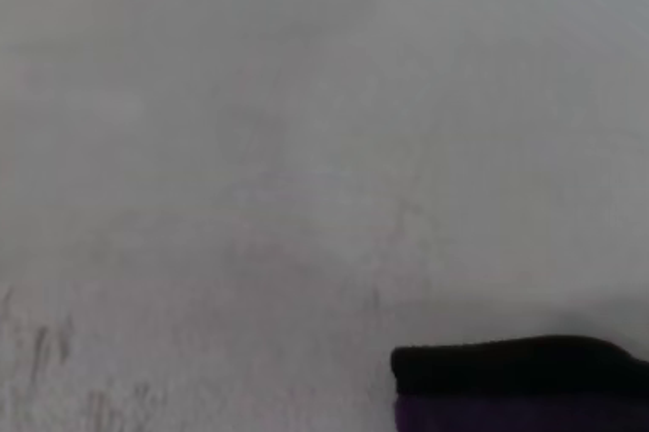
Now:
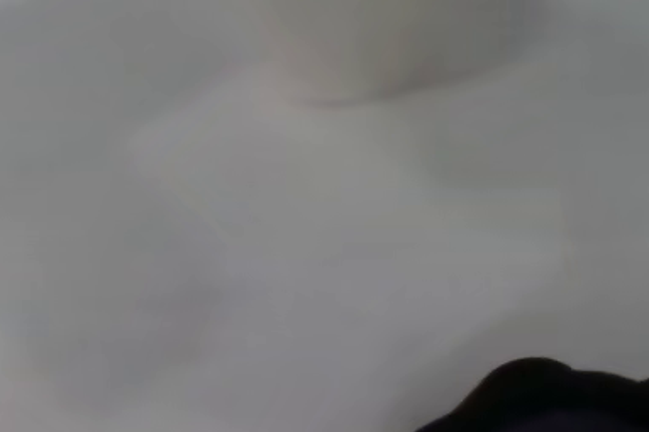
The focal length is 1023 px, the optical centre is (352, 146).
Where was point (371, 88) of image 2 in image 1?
out of view
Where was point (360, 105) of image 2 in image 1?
out of view
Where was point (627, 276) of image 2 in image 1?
out of view
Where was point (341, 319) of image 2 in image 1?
out of view
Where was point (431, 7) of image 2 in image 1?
out of view
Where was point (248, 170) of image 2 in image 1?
out of view
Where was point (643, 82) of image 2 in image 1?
out of view
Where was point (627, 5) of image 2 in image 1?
out of view
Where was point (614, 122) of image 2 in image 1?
out of view
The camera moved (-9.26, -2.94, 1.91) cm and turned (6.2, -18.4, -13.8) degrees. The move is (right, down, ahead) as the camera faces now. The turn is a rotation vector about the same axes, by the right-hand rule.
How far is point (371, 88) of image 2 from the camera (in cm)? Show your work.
In image 1: out of view, so can't triangulate
Estimated depth ≈ 25.8 cm
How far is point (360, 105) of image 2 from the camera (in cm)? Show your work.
In image 1: out of view, so can't triangulate
Estimated depth ≈ 25.6 cm
